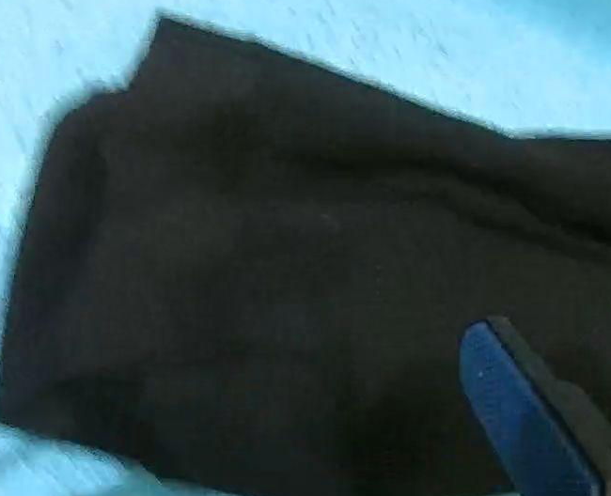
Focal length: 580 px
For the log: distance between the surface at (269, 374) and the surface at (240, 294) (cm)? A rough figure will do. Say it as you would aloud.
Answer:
three centimetres
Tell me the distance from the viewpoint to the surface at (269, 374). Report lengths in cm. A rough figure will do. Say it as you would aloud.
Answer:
seventeen centimetres
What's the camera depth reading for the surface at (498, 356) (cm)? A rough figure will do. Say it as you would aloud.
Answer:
ten centimetres
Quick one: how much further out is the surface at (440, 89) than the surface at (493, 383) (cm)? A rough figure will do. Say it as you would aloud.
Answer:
twenty-six centimetres
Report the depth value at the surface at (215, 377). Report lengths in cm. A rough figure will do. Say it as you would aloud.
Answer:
seventeen centimetres
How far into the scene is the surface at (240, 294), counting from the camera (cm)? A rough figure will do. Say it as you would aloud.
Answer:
nineteen centimetres
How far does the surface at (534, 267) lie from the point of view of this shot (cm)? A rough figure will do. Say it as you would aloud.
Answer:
twenty-five centimetres
